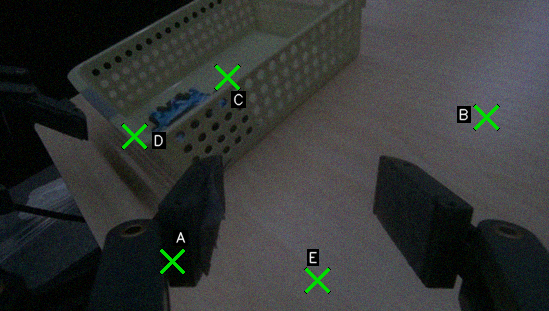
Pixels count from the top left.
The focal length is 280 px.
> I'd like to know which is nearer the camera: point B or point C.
Point B
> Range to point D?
Approximately 210mm
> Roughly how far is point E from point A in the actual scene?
Approximately 150mm
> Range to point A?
Approximately 69mm
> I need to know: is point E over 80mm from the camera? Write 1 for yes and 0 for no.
1
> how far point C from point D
Approximately 212mm
